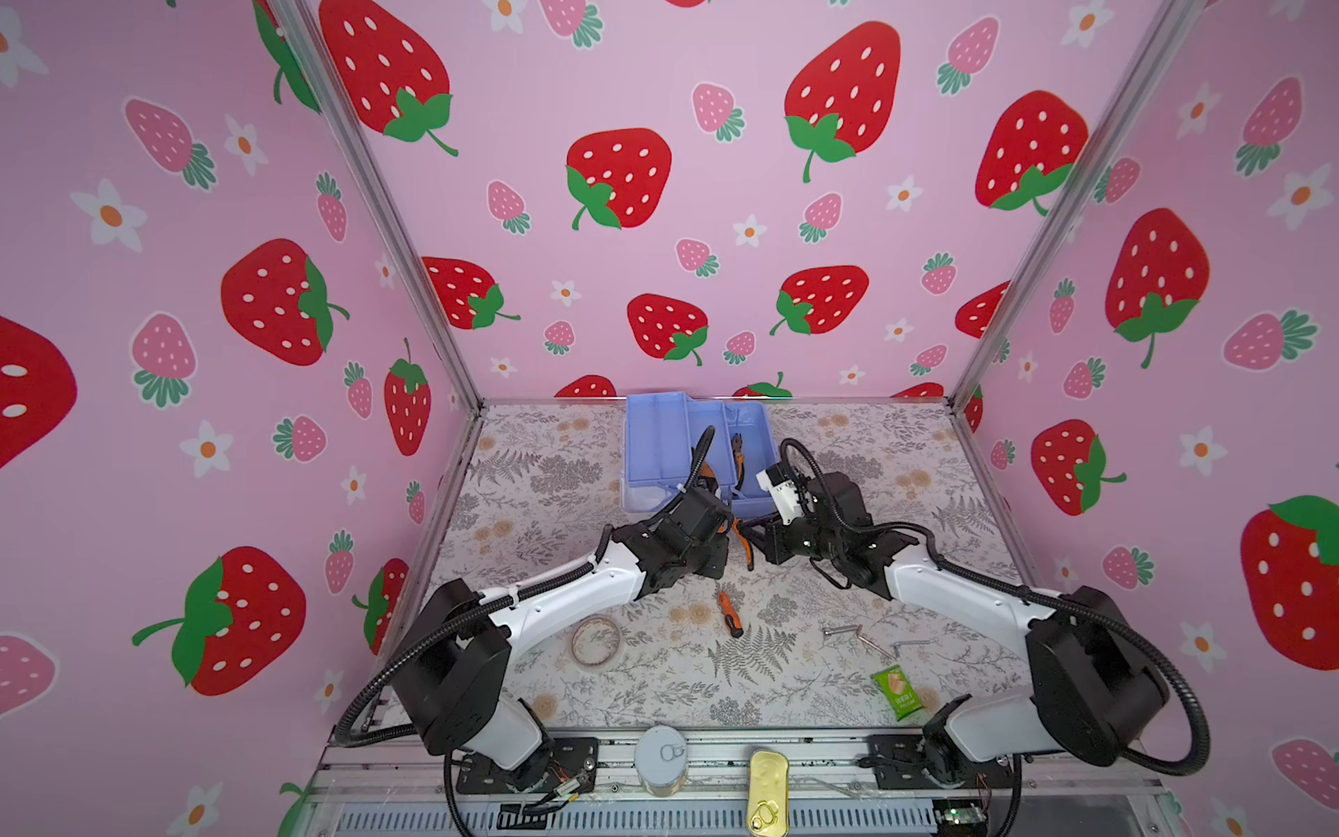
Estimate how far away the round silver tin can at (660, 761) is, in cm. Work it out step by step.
Edges: (634, 761), (686, 761)
True size: about 7.2 cm
Size in the image = 686 - 634 = 52 px
Focal length: about 510 px
Depth = focal length * true size / size in the image = 510 * 7.2 / 52 = 70.6 cm
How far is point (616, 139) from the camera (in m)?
0.847
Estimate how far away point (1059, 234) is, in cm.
91.9
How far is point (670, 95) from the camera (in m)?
0.795
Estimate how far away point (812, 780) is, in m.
0.745
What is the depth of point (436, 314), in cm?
105.3
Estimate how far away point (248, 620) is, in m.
0.639
